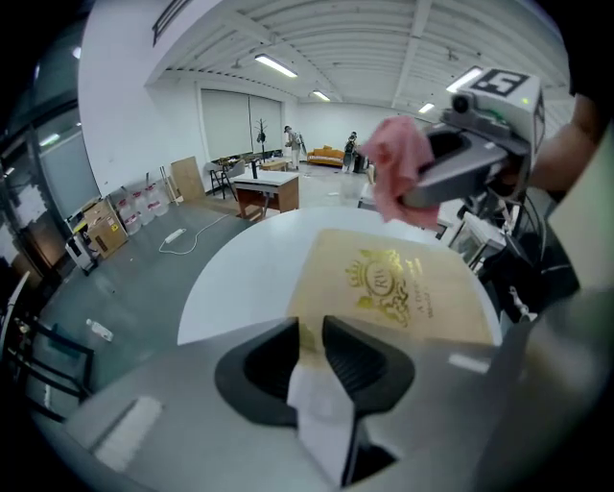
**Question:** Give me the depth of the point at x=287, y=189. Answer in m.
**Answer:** About 1.371m from the camera.

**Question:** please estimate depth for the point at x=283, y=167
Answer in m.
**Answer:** 4.428m, roughly.

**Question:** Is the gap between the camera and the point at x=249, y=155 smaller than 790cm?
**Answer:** yes

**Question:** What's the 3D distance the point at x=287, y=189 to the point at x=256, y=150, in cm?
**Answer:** ~425.2cm

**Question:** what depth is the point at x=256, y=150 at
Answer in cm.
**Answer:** 424.5cm from the camera.

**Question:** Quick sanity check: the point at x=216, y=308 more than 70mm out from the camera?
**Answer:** yes

